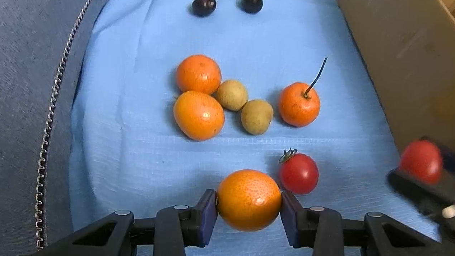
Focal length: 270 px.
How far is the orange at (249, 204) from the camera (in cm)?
14.8
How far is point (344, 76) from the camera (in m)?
0.293
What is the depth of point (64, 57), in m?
0.182
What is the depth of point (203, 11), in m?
0.274
